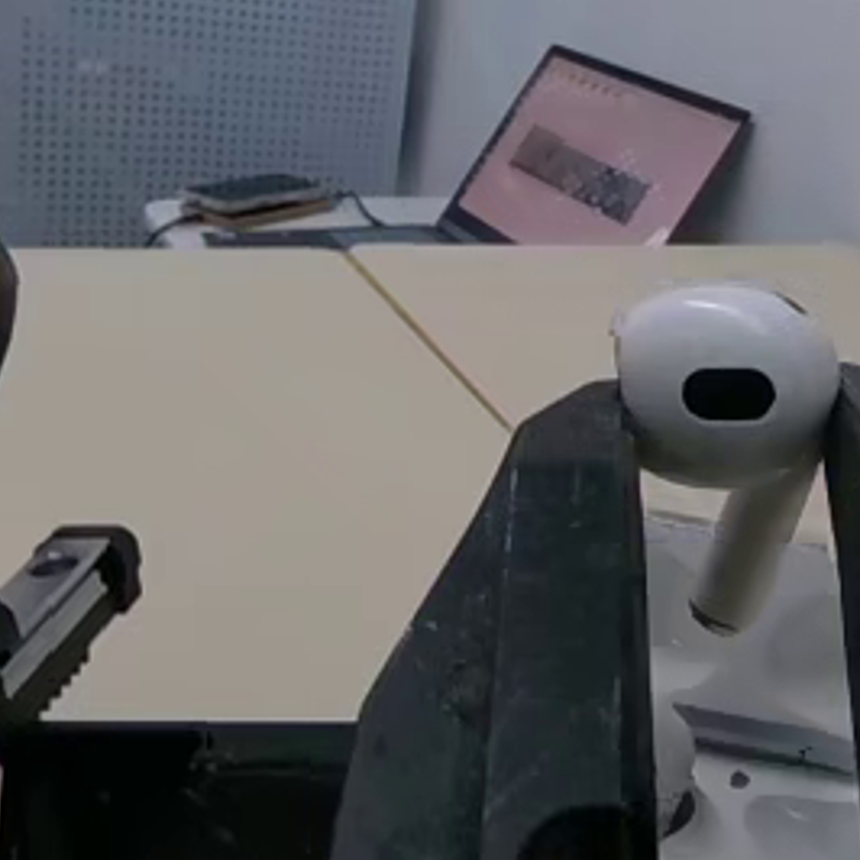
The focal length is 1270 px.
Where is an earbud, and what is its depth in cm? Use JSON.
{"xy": [732, 379], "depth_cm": 9.5}
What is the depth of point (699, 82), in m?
1.04
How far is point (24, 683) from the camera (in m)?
0.15
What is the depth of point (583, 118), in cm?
113.7
